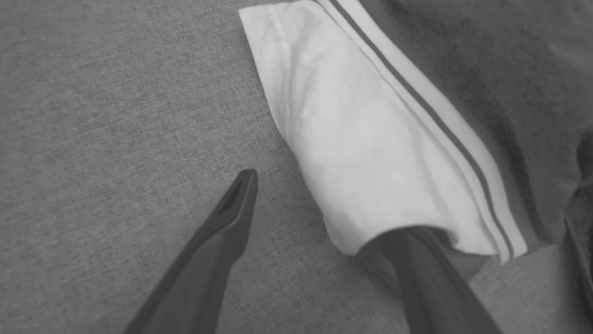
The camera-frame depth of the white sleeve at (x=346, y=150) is 98 mm.
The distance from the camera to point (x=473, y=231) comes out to 110 mm.
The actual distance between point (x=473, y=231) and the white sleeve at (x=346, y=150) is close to 65 mm.
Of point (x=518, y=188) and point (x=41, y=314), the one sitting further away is point (x=518, y=188).
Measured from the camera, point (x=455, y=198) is 113 mm away.
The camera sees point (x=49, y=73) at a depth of 116 mm.
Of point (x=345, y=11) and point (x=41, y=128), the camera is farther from point (x=345, y=11).
